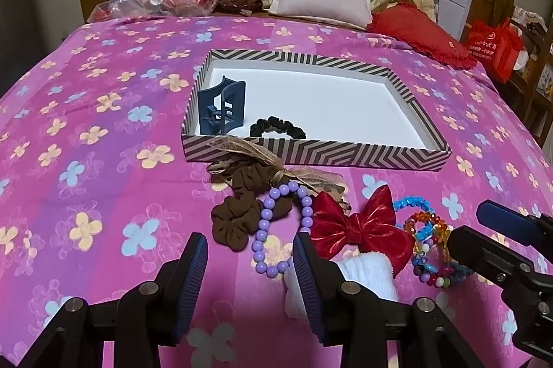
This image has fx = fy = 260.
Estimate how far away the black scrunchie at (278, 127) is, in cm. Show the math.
Real size ~ 6.0 cm
Edge pixels: (250, 126), (301, 128)
Apparent size = sqrt((301 - 250)**2 + (128 - 126)**2) = 51 px
Depth = focal length * real size / apparent size = 260 * 6.0 / 51 = 30.6 cm
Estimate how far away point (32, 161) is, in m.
0.27
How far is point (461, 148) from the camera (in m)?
0.32
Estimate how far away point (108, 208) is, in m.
0.23
